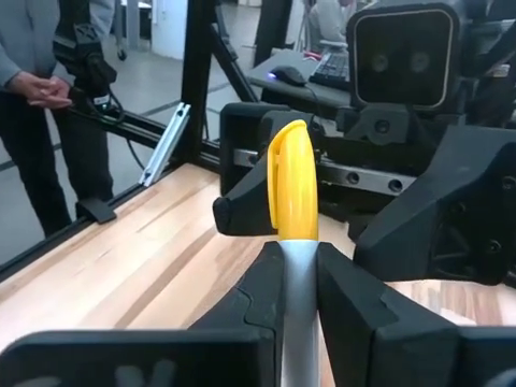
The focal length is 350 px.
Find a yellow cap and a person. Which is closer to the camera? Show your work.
Yellow cap: at (291, 183), depth ~ 10.6 cm
Person: at (23, 75), depth ~ 92.0 cm
Comparison: 10.6 < 92.0
Answer: yellow cap
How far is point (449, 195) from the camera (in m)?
0.13
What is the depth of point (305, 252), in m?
0.10
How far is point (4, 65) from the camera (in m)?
0.91
